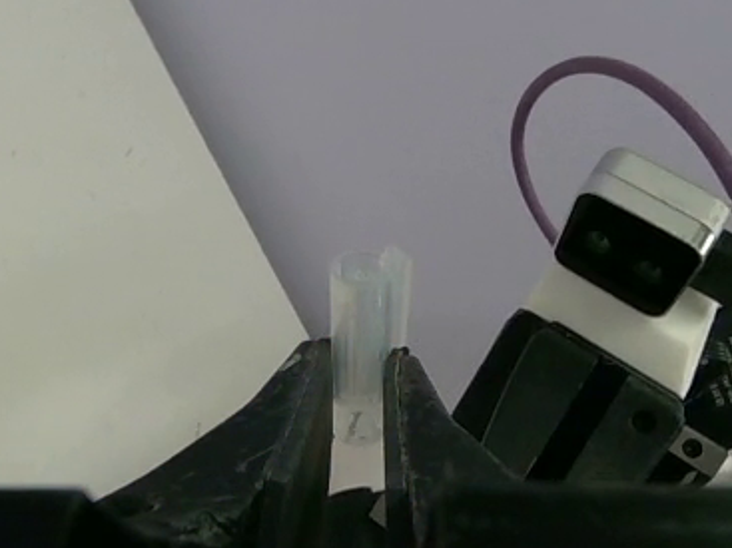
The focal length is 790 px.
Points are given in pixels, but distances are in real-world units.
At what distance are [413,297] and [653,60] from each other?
1.097 feet

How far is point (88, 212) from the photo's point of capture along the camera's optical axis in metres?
0.66

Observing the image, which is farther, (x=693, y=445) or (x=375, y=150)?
(x=375, y=150)

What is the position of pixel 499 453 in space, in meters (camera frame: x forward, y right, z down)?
(0.234, 0.040, 0.054)

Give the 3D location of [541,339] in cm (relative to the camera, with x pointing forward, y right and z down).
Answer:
(24.1, 5.4, 2.0)

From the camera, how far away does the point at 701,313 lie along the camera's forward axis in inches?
9.54

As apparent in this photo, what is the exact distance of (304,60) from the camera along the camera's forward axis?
828mm

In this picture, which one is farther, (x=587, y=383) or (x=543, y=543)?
(x=587, y=383)

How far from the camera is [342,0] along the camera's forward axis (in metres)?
0.80

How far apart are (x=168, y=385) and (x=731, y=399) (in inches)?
18.57

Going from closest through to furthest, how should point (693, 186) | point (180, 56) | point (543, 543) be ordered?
1. point (543, 543)
2. point (693, 186)
3. point (180, 56)

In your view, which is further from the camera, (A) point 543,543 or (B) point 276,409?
(B) point 276,409

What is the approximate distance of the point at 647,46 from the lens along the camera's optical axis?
2.280ft

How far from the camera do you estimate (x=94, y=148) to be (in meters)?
0.70

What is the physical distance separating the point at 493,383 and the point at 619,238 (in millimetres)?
59

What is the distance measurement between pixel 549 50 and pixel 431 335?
12.44 inches

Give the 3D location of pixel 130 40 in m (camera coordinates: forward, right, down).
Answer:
(0.815, -0.243, -0.241)

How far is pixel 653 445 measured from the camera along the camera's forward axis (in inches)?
8.90

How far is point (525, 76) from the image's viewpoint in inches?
29.21

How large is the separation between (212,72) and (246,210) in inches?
6.16

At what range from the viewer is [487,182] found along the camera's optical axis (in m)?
0.78

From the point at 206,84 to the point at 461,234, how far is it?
1.095 ft

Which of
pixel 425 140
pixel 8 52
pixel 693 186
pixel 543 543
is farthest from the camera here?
pixel 425 140
